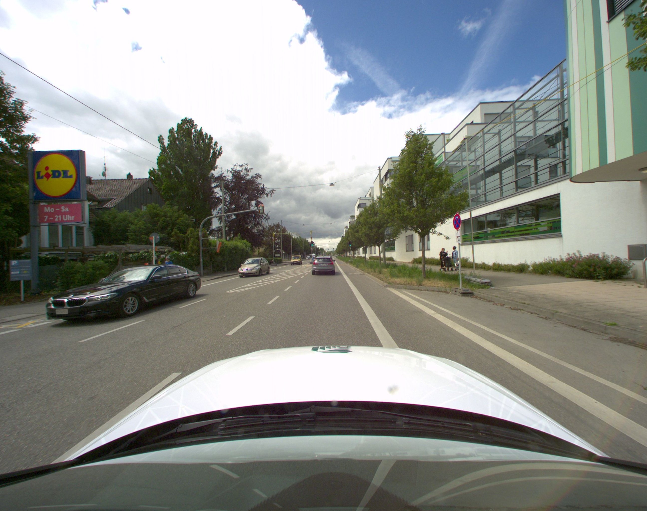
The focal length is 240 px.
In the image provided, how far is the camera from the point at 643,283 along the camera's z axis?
25.3ft

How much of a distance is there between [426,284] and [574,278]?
17.7 ft

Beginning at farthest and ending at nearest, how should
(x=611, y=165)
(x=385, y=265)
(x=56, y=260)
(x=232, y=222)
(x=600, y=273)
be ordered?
(x=232, y=222), (x=385, y=265), (x=56, y=260), (x=600, y=273), (x=611, y=165)

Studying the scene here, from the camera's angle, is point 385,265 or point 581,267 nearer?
point 581,267

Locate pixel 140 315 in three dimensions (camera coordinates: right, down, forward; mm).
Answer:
(-5505, 1781, 7110)

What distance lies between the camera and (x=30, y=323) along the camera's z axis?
269 inches

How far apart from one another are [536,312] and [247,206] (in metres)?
42.9

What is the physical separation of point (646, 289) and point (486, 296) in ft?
13.2

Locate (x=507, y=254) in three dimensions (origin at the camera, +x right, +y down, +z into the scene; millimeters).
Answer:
(11582, 54, 15615)

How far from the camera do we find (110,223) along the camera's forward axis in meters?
21.2

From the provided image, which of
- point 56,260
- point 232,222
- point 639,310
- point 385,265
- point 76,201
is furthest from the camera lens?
point 232,222

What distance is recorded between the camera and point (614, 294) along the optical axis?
6522 millimetres

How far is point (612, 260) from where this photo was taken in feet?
29.9

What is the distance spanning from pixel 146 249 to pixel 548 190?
84.8 ft

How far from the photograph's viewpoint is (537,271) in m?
11.6

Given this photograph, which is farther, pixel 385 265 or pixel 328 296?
pixel 385 265

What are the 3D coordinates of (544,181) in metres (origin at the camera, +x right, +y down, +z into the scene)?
(11.50, -3.81, 12.84)

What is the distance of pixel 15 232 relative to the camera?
12556mm

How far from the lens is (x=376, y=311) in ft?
21.7

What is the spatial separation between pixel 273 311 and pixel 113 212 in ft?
80.7

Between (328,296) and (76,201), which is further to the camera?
(76,201)

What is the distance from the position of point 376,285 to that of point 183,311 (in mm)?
8009

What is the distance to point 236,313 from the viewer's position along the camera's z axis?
670 centimetres
